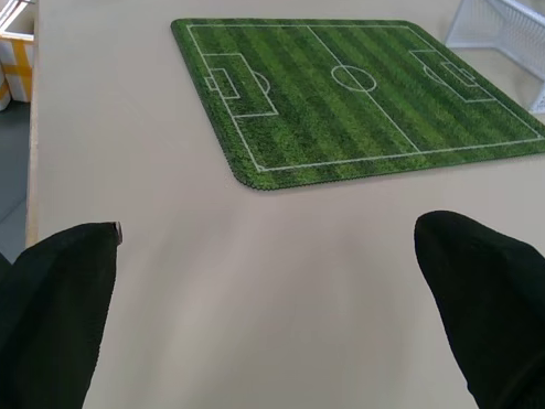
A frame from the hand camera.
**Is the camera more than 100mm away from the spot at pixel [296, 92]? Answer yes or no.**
Yes.

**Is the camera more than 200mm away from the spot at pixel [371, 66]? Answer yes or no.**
Yes.

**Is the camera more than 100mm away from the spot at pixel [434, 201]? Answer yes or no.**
Yes.

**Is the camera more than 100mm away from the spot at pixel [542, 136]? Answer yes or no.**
Yes.

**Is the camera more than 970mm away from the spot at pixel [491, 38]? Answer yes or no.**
No.

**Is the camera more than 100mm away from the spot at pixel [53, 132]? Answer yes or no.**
Yes.

